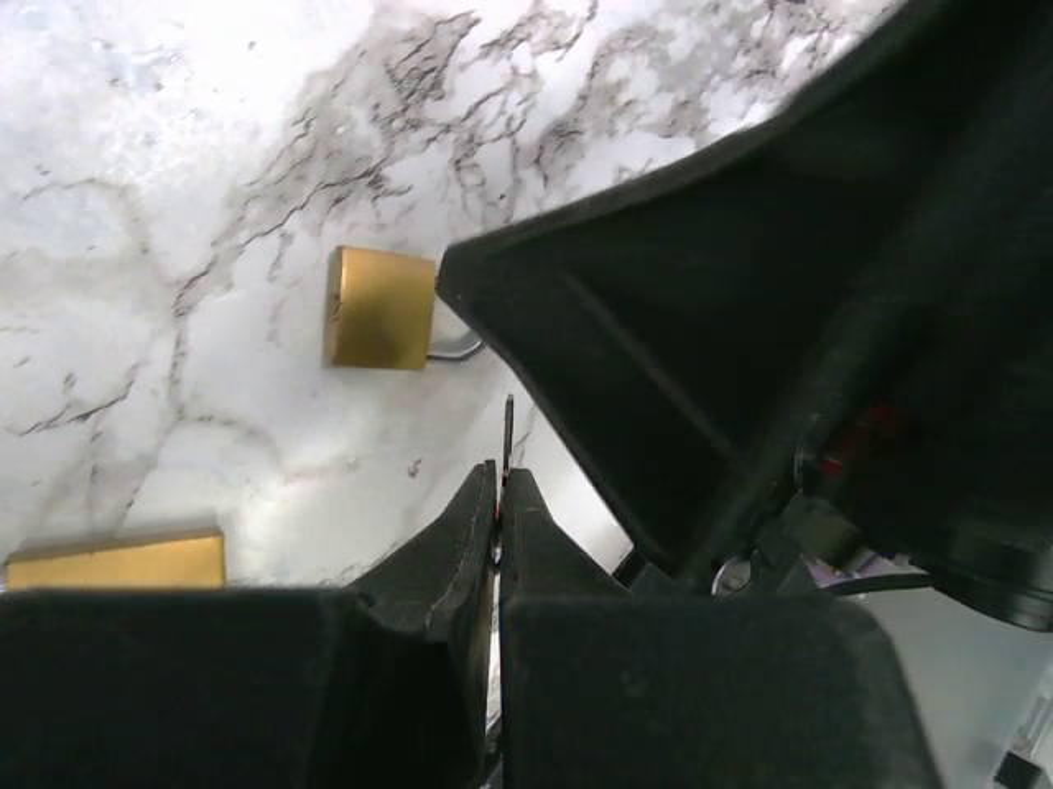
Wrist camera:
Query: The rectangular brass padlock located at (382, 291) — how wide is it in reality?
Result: Around 1.3 inches.
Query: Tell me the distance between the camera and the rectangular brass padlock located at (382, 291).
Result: Around 7.9 inches.
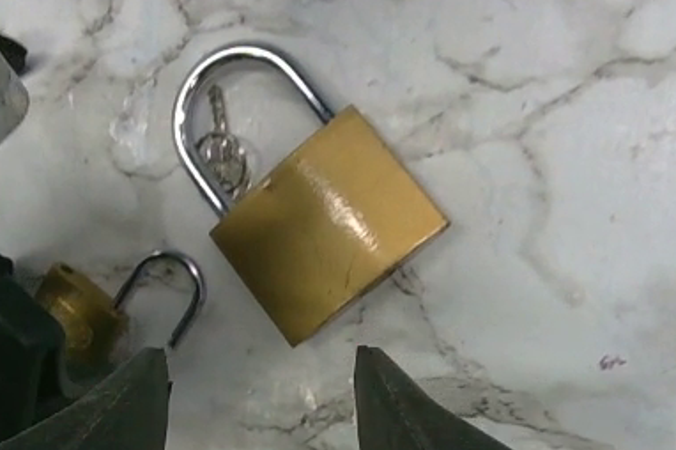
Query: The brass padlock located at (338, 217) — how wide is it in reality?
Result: Around 2.6 inches.
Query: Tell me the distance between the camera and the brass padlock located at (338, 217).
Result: Around 8.7 inches.
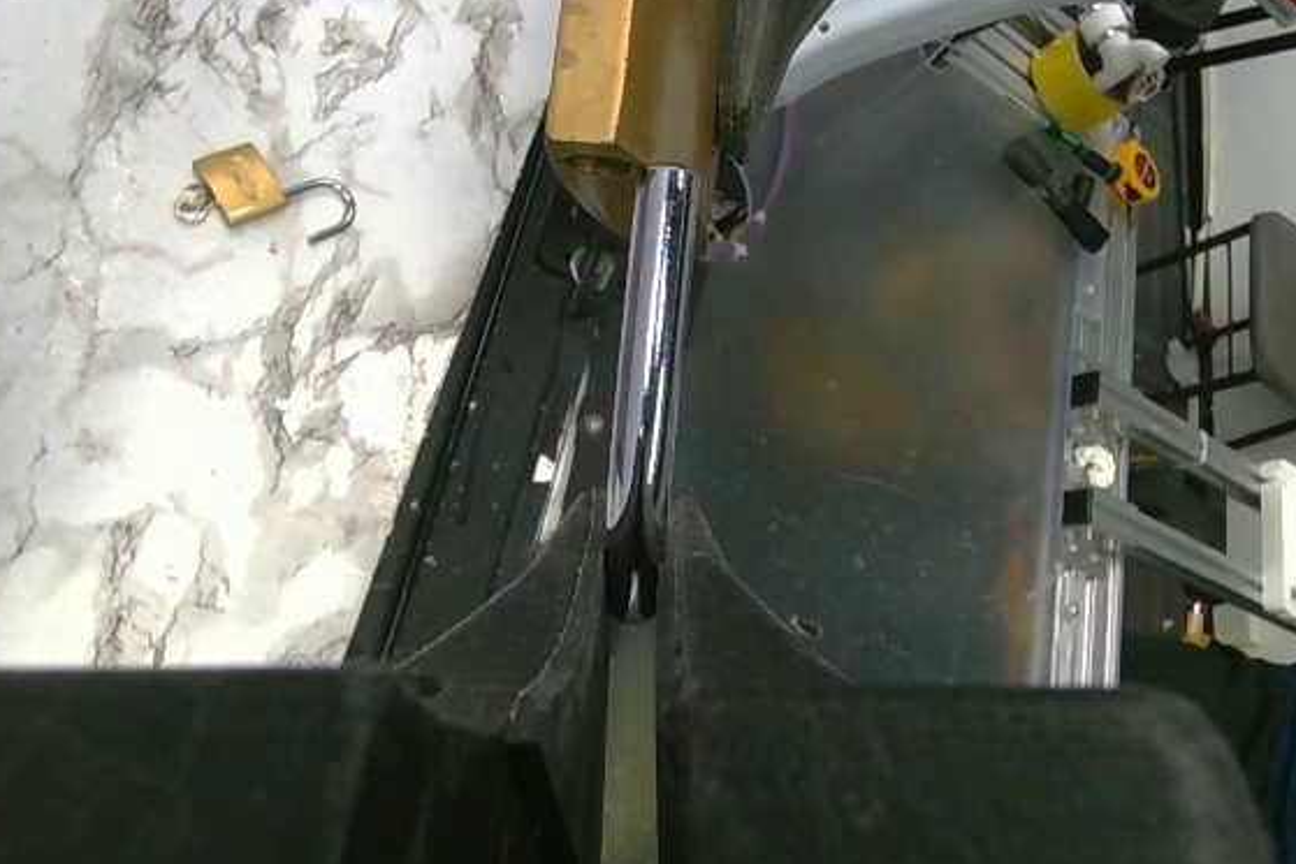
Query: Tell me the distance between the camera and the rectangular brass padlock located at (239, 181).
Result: Around 18.1 inches.
